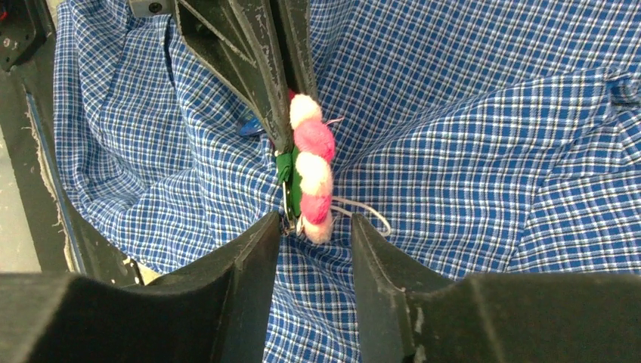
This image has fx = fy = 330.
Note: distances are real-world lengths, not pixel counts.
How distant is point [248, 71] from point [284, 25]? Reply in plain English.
Looks like 2.8cm.

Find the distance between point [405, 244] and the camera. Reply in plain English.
Its depth is about 19.1cm.

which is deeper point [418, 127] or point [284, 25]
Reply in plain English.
Point [418, 127], it's more distant.

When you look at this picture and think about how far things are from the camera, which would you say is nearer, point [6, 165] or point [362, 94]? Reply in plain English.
It looks like point [362, 94] is nearer.

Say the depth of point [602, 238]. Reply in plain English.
About 16.4cm.

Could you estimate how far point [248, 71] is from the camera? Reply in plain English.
Depth: 14.8cm.

